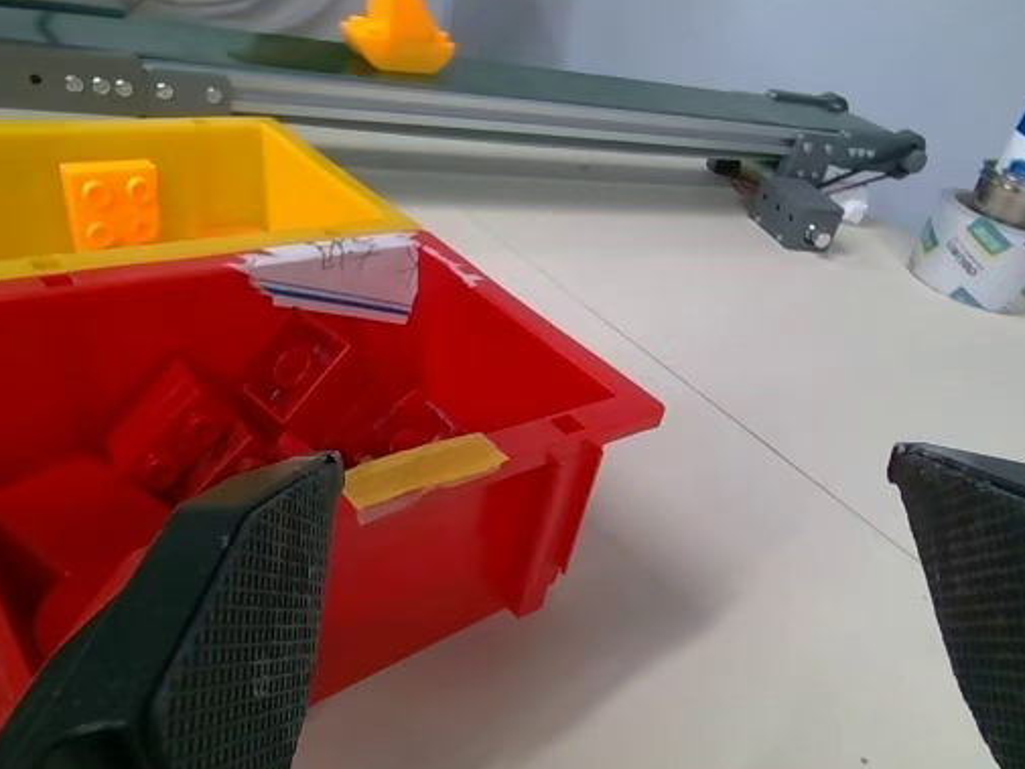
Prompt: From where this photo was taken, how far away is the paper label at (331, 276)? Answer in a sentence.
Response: That's 0.251 metres.

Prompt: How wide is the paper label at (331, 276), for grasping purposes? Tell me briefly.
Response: Around 0.023 metres across.

